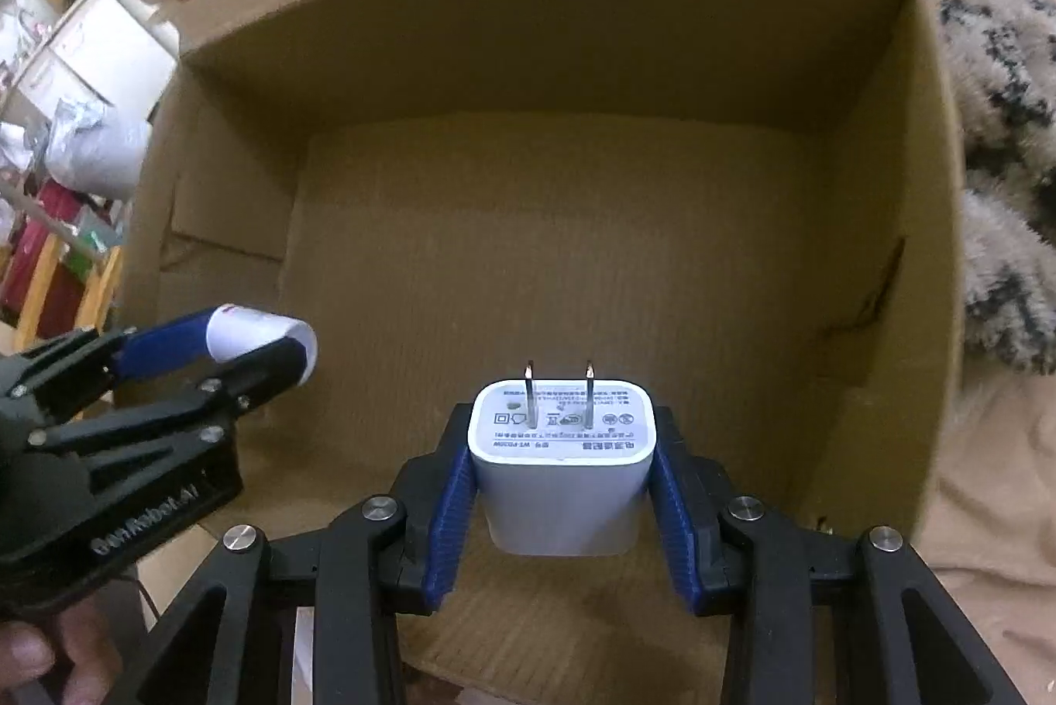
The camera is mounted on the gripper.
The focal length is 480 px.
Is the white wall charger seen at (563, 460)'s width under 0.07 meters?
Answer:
Yep.
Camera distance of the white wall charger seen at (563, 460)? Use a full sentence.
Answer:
The white wall charger seen at (563, 460) is at a depth of 9.6 centimeters.
